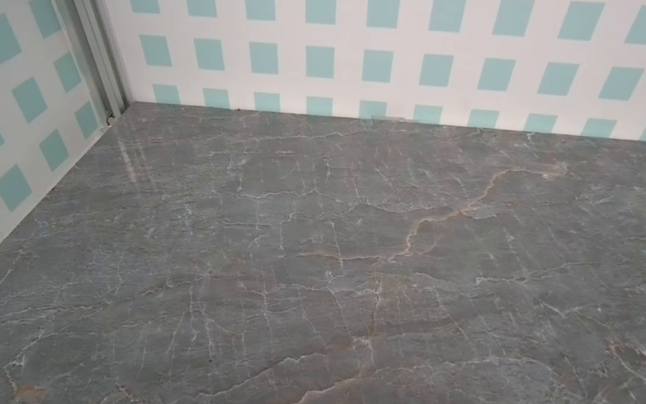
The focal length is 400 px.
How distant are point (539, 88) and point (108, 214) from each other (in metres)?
0.424

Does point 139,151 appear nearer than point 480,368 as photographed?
No

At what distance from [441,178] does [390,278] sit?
0.123m

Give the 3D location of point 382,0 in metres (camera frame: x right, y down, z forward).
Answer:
(0.057, -0.177, 0.398)

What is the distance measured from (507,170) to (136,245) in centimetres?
31.4

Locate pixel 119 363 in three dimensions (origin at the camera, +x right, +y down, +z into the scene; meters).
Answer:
(-0.114, 0.085, 0.213)

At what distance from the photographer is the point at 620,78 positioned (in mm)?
410

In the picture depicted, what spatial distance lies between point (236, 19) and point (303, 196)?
20.6 centimetres

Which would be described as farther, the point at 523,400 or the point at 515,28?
the point at 515,28

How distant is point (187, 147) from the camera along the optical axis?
15.00 inches

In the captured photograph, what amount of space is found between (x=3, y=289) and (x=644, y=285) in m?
0.424

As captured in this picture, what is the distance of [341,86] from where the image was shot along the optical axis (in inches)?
17.61

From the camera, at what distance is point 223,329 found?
23.1 cm

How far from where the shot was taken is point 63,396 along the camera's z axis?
198mm

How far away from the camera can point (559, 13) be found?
1.272ft

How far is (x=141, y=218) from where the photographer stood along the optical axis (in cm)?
30.6

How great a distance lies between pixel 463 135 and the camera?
40.3cm

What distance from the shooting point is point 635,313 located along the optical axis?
0.246m

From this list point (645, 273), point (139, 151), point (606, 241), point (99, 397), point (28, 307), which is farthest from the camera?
point (139, 151)

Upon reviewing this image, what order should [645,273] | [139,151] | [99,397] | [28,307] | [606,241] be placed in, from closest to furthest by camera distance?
[99,397] < [28,307] < [645,273] < [606,241] < [139,151]

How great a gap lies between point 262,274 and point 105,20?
1.096 feet

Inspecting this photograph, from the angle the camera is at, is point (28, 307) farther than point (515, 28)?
No

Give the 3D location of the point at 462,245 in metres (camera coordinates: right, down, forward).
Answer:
(0.102, 0.031, 0.288)
